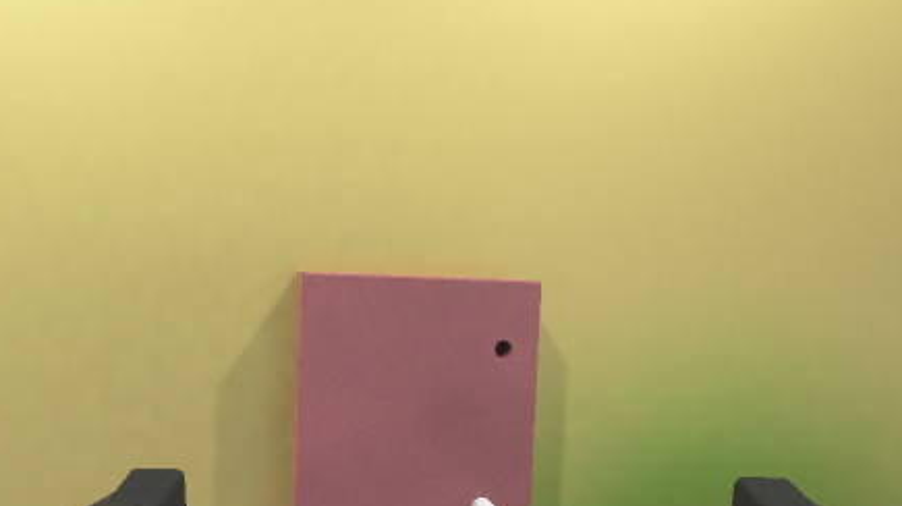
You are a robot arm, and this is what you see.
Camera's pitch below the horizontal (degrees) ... 76
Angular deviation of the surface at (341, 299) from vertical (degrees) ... 90
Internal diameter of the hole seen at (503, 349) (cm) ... 0.4
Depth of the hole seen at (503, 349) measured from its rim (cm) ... 0.8
